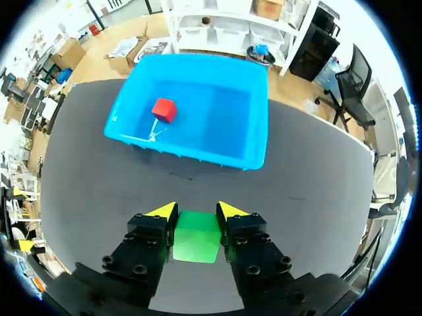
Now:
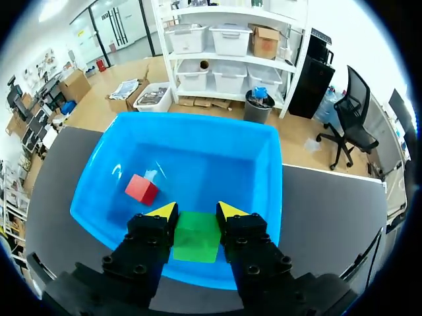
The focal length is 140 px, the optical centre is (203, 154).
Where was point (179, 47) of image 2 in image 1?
[179, 5]
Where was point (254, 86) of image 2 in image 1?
[255, 43]
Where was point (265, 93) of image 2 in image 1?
[266, 50]
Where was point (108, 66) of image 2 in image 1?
[102, 29]
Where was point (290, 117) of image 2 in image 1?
[290, 76]
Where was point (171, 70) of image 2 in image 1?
[171, 25]
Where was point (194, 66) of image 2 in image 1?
[195, 21]
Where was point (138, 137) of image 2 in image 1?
[157, 75]
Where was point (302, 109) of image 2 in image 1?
[303, 71]
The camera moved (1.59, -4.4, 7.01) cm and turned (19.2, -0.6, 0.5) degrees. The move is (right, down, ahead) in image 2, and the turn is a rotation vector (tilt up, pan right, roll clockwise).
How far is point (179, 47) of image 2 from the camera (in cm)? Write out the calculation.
Same point in image 1: (179, 5)
Lens distortion: too large to triangulate
Estimated depth ≈ 85.6 cm
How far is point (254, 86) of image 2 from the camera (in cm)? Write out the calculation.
Same point in image 1: (255, 43)
Lens distortion: too large to triangulate
Estimated depth ≈ 104.2 cm
